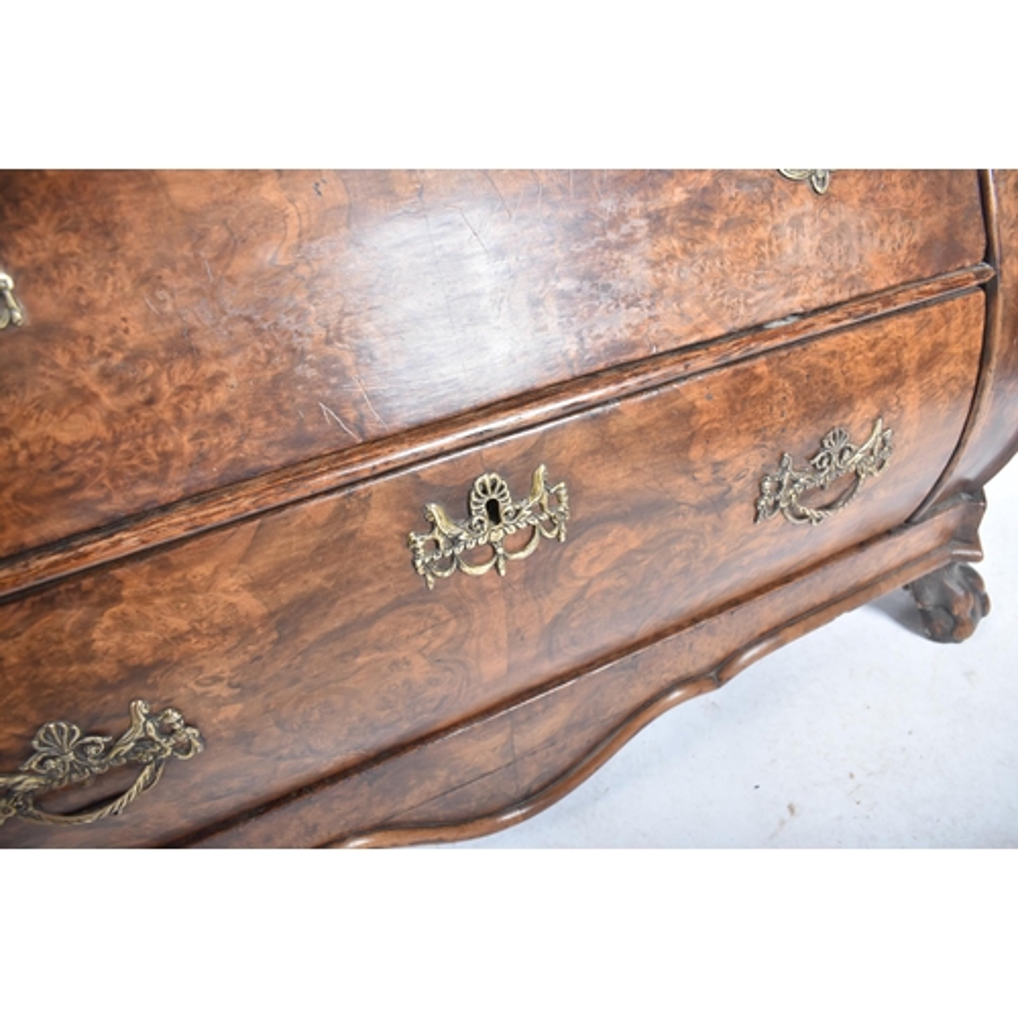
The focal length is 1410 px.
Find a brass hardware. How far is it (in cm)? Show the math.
Position in the image: (489, 528)
Edges: (414, 558), (567, 495)
Size in the image = sqrt((567 - 414)^2 + (558 - 495)^2) = 165 px
Actual size ≈ 11.8 cm
Distance = focal length * actual size / size in the image = 1410 * 11.8 / 165 = 100.8 cm
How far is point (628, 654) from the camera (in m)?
1.19
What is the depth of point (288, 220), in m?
0.90
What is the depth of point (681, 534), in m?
1.12
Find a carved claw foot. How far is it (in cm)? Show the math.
Position in the image: (949, 603)
Edges: (945, 642), (955, 562)
Size in the image = sqrt((955 - 945)^2 + (642 - 562)^2) = 81 px
Actual size ≈ 8.2 cm
Distance = focal length * actual size / size in the image = 1410 * 8.2 / 81 = 142.7 cm
